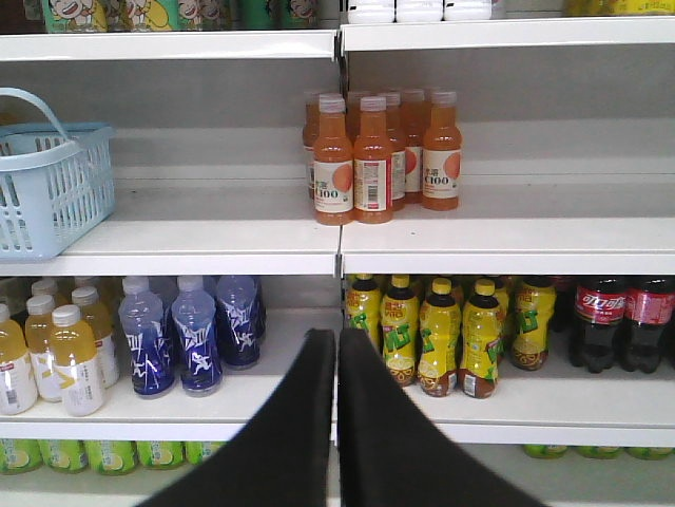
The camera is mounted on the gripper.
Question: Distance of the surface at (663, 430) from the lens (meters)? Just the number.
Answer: 0.818

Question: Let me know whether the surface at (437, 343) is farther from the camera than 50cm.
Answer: Yes

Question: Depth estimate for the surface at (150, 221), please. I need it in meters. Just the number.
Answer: 0.884

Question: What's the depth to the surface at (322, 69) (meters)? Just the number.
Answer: 0.989

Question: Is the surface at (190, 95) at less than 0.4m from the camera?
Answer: No

